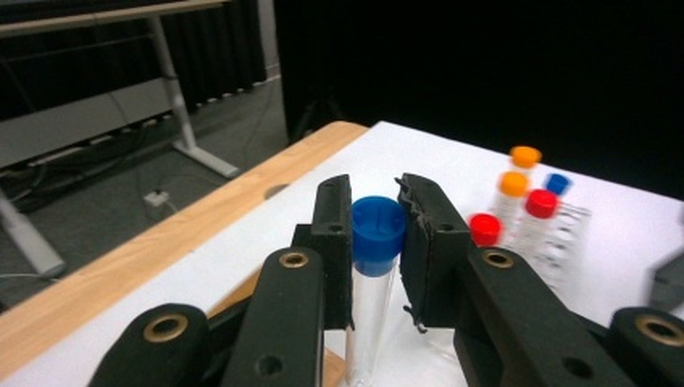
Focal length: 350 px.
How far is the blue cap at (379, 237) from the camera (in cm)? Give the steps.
Real size ≈ 2.3 cm
Endpoints: (379, 197), (379, 276)
Size in pixels = 276 − 197 = 79 px
Depth = focal length × real size ÷ size in pixels = 350 × 2.3 ÷ 79 = 10.2 cm
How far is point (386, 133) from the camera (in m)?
0.596
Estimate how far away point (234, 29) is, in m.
2.269
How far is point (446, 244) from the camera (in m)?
0.076
